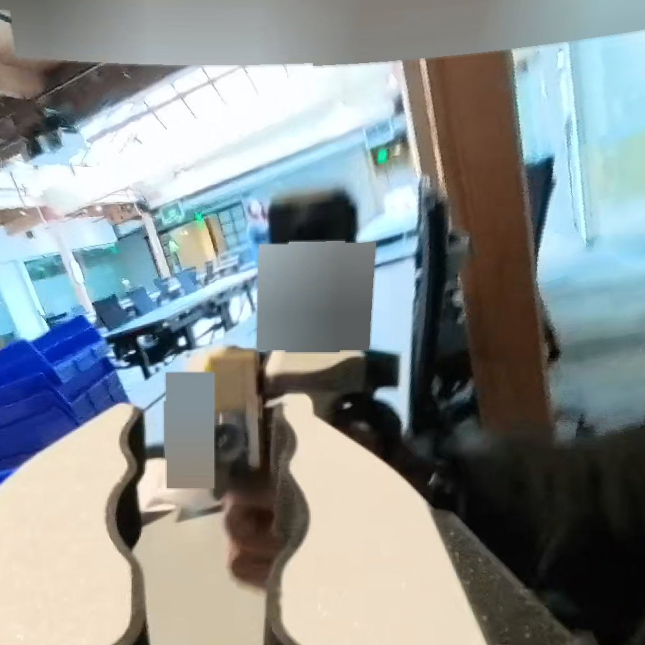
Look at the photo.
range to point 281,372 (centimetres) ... 17.0
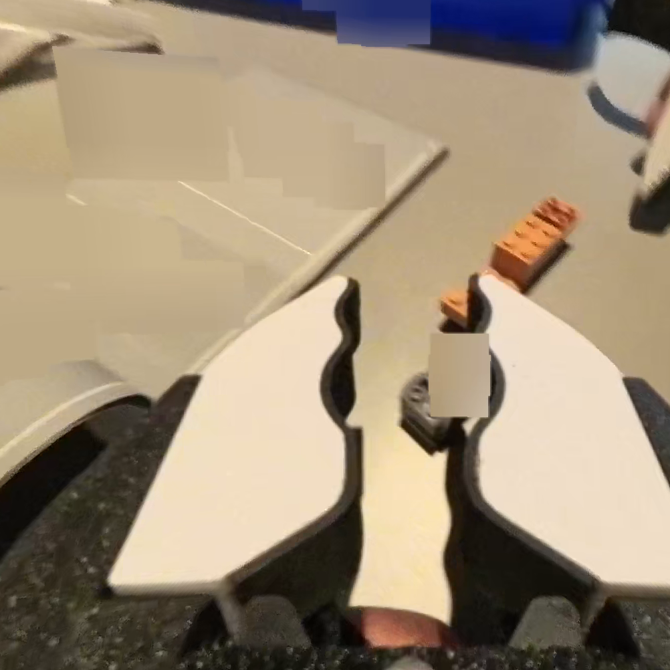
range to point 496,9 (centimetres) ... 30.1
